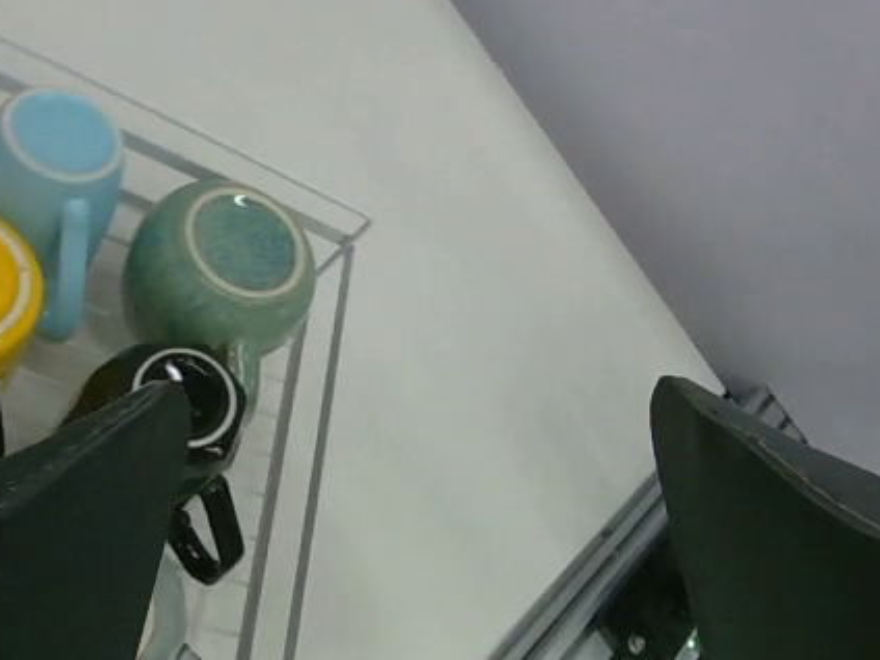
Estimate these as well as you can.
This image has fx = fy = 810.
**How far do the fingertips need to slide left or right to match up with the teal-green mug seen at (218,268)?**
left 10.5 centimetres

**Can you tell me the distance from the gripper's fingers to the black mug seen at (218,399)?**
approx. 23.6 centimetres

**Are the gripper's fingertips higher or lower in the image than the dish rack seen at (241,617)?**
higher

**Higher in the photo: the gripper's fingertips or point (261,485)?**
the gripper's fingertips

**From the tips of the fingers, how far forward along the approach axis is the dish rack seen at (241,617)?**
approx. 8.2 centimetres

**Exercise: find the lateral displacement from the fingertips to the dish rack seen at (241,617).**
left 10.3 centimetres

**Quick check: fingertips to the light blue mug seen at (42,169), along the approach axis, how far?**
approx. 20.6 centimetres

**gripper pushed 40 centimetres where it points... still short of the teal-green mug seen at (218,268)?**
no

